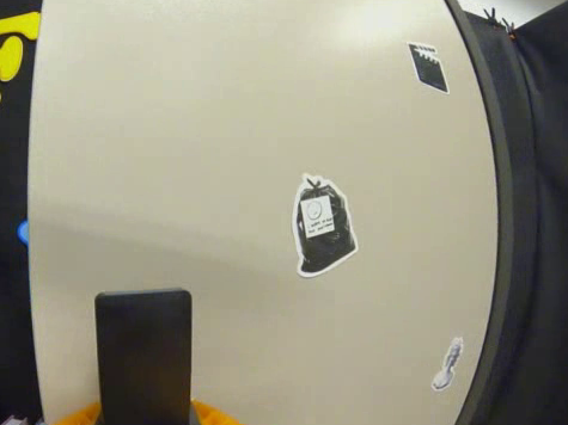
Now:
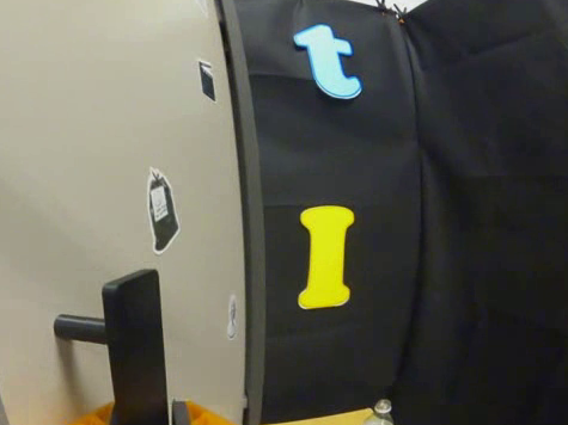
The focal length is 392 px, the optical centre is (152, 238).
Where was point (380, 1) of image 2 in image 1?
[491, 14]
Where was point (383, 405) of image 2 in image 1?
out of view
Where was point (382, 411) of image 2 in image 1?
out of view
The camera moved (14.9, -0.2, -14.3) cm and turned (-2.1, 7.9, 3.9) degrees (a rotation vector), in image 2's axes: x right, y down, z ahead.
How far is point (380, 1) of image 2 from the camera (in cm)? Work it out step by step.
Match in image 1: (491, 14)
Lens distortion: too large to triangulate
Estimated depth ≈ 86.6 cm
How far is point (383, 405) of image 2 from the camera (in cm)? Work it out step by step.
Match in image 1: out of view, so can't triangulate
Estimated depth ≈ 58.8 cm
